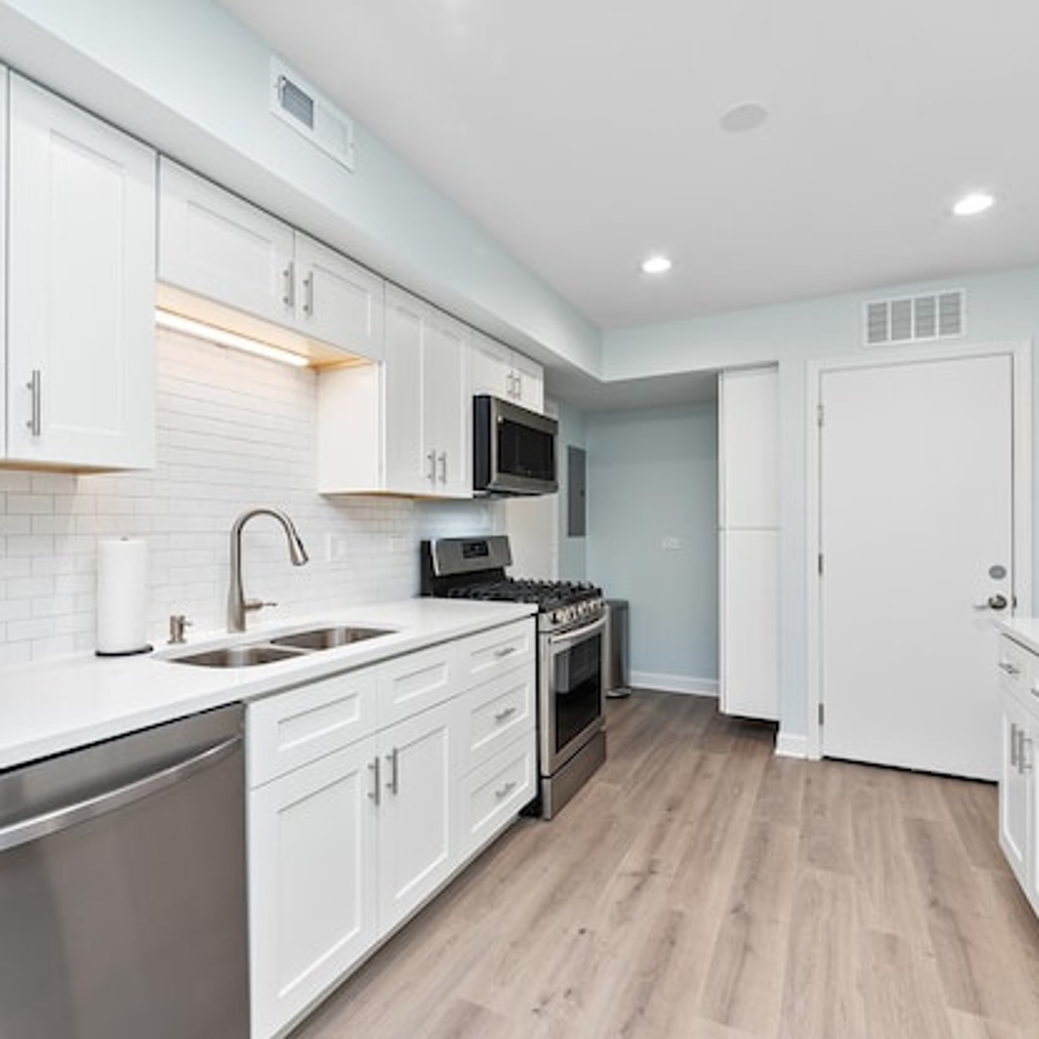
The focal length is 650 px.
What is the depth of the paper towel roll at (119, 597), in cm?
174.8
